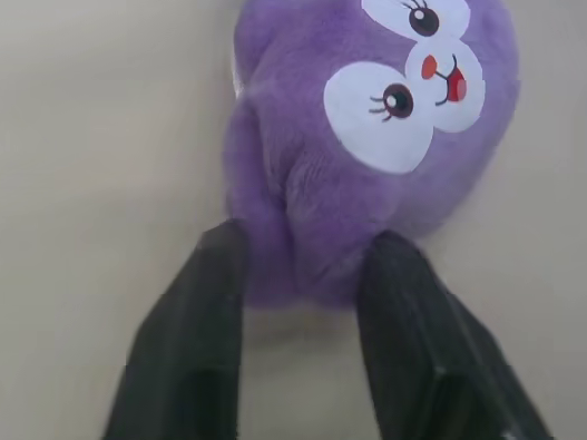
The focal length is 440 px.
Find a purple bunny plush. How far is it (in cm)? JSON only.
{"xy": [373, 113], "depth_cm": 9.3}
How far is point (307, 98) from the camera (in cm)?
9.1
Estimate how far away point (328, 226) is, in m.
0.087
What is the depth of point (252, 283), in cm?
9.8
